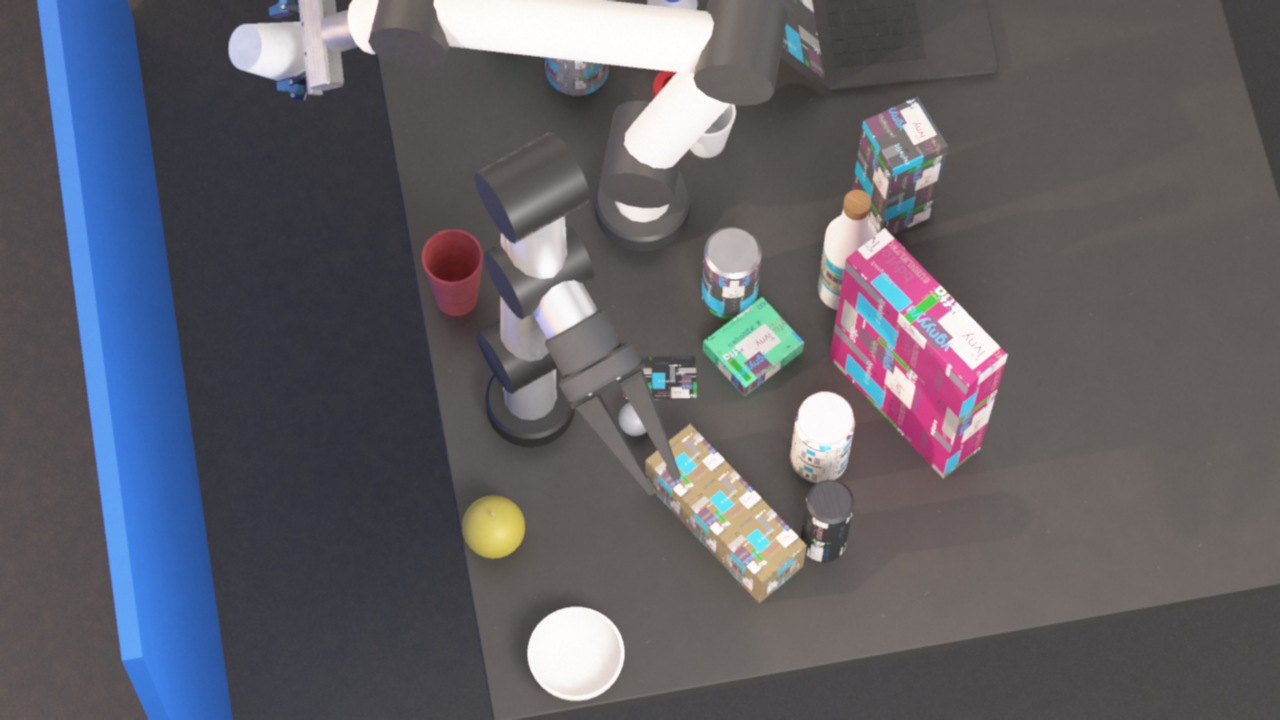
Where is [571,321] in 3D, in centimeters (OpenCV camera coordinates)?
(-7.0, -3.9, 322.4)

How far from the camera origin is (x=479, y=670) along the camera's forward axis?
4.323 meters

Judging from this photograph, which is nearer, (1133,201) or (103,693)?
(1133,201)

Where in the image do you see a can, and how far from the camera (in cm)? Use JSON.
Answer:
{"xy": [827, 520], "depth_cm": 349.2}

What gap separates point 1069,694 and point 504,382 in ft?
3.855

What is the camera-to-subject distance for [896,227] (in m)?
3.764

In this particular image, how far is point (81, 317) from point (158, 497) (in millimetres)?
456

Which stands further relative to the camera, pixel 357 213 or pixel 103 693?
pixel 357 213

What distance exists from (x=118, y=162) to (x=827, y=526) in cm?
103.7

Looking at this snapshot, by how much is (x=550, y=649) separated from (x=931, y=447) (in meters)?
0.495

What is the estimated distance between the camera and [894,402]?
3.627 m

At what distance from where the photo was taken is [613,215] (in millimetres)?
3747

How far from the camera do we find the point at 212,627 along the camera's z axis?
13.781 ft

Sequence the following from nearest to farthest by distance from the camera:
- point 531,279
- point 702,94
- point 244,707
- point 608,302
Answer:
point 531,279 < point 702,94 < point 608,302 < point 244,707

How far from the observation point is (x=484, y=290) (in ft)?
12.286

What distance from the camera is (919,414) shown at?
3584 millimetres

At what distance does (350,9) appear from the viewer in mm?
3471

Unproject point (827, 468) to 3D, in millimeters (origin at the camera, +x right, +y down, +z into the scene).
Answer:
(214, 124, 3602)
